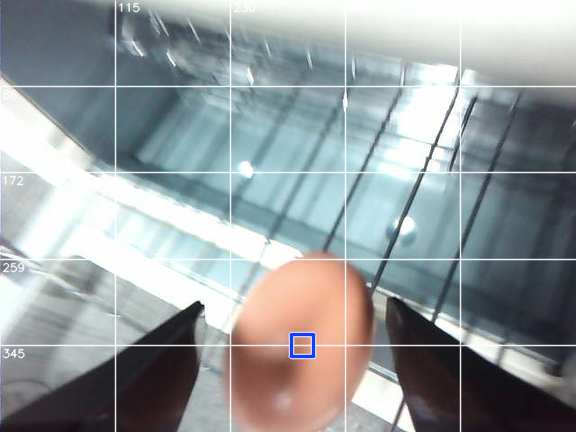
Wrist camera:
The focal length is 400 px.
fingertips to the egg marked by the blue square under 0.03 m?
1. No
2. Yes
2
